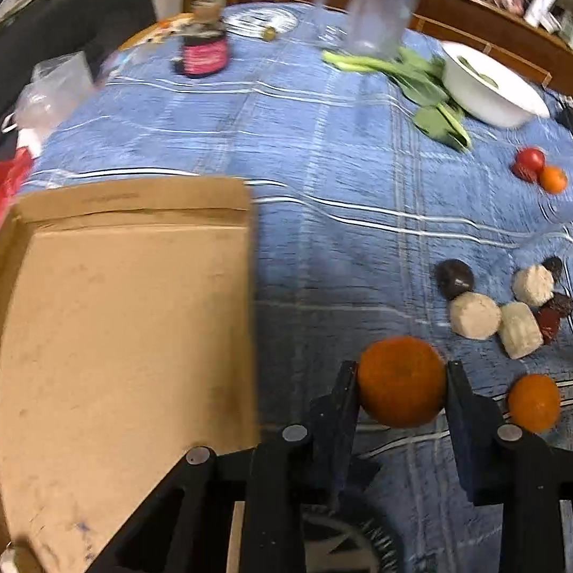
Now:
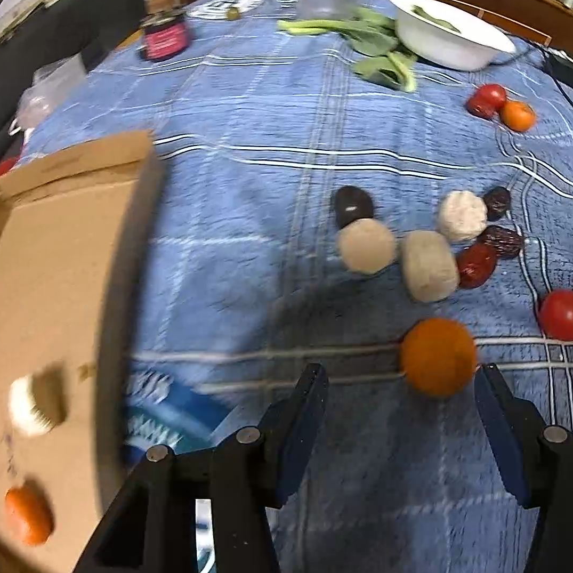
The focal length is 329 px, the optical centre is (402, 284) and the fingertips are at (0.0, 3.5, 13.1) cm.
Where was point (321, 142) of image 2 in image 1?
[406, 204]
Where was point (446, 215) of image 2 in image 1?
[527, 287]
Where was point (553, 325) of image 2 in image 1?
out of view
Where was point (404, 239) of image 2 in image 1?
[503, 310]
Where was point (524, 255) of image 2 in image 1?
[571, 312]
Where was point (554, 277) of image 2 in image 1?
out of view
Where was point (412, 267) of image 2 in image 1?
[512, 333]
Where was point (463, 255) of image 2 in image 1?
[540, 319]
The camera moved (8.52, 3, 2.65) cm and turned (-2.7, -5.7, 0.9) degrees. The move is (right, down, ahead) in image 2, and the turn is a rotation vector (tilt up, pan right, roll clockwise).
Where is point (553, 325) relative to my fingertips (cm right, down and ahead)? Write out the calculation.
Same point in image 1: out of view, so can't triangulate
Estimated depth ≈ 17.5 cm
Right of the camera ≈ 8.7 cm
Down from the camera ≈ 2.4 cm
From the fingertips = (right, down, depth) - fingertips = (8.7, 2.4, 17.5) - (0.0, 3.5, 13.1) = (8.7, -1.1, 4.4) cm
If I closed now, would that point be between the fingertips? no
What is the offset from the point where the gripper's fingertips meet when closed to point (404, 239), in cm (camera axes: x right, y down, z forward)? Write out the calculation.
Same point in image 1: (503, 310)
Lens distortion: small
Corrected for the turn = (503, 310) rotated by (2.7, 5.7, -0.9) degrees = (540, 293)
Disparity in x = 540 - 404 = 136 px
Pixels from centre = 540 - 402 = 138 px
Depth = (focal length · move right - pixels from centre · move ahead) / disparity = (329 · 8.52 - 138 · 2.65) / 136 = (2803.08 - 365.7) / 136 = 2437.38 / 136 = 17.9 cm
Right of the camera = (x - centre x) · depth / focal length = (404 - 402) · 17.9 / 329 = 0.1 cm
Down from the camera = (y - centre y) · depth / focal length = (239 - 284) · 17.9 / 329 = -2.4 cm
From the fingertips = (right, down, depth) - fingertips = (0.1, -2.4, 17.9) - (0.0, 3.5, 13.1) = (0.1, -5.9, 4.8) cm
If I closed now, would that point be between the fingertips? no
